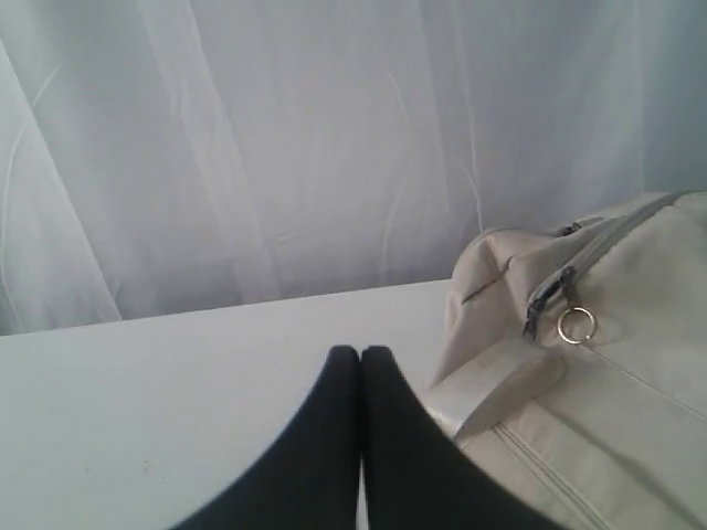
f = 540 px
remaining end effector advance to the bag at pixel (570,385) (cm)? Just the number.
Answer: 23.8
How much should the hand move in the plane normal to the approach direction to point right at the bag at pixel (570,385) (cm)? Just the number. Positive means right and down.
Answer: (+15.8, +16.9)
